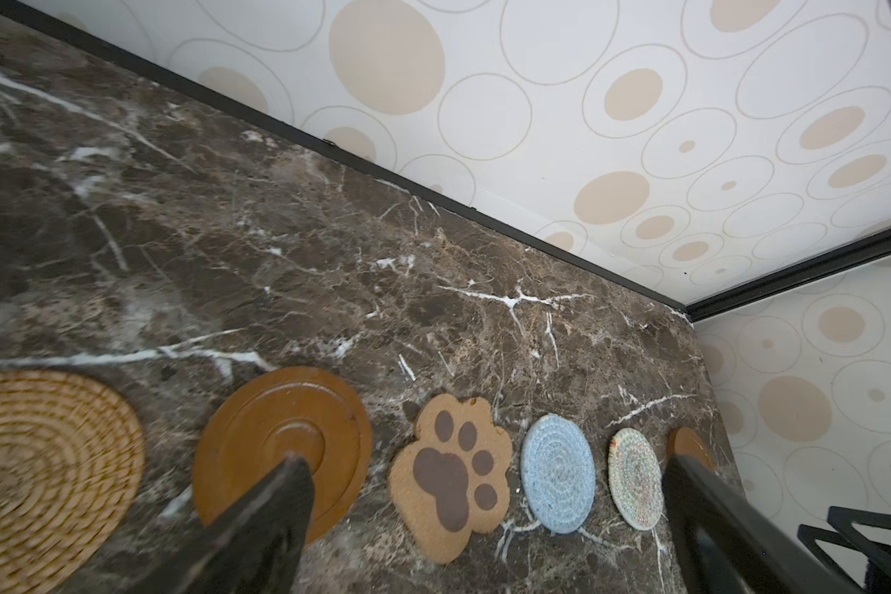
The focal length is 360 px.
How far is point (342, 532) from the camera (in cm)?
25.3
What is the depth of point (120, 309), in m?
0.229
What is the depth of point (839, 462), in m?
0.578
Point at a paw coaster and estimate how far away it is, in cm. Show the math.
Pixel: (448, 471)
Edges: (417, 417), (489, 532)
Apparent size = √((489 - 417)² + (532 - 417)²) = 136 px
Real size ≈ 11.1 cm
Distance from the camera = focal length × real size / apparent size = 360 × 11.1 / 136 = 29.4 cm
